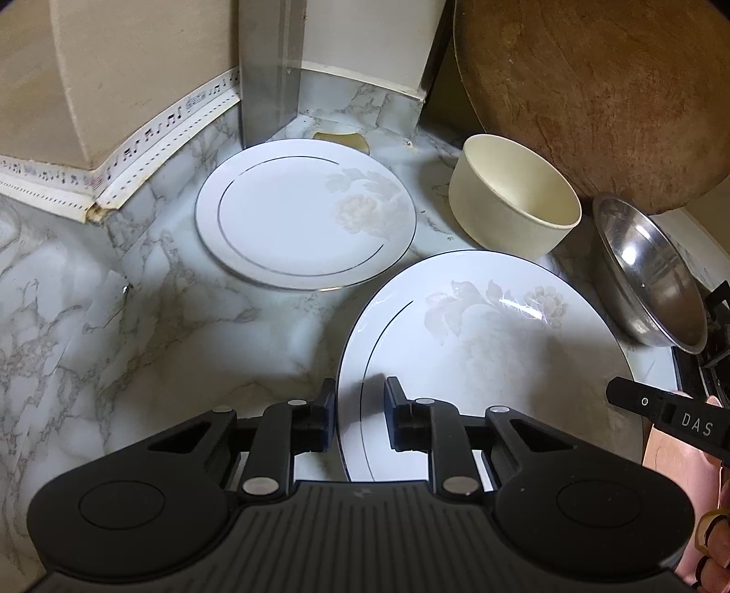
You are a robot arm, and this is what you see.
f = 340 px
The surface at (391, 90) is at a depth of twenty-eight centimetres.
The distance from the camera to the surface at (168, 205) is twenty centimetres.
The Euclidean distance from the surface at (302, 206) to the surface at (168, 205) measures ten centimetres.
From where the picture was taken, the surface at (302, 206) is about twenty-four centimetres away.
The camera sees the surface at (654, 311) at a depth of twenty-eight centimetres.
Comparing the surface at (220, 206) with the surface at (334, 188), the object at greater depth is the surface at (334, 188).
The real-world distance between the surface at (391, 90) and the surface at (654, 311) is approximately thirty-seven centimetres.
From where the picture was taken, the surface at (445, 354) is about nineteen centimetres away.
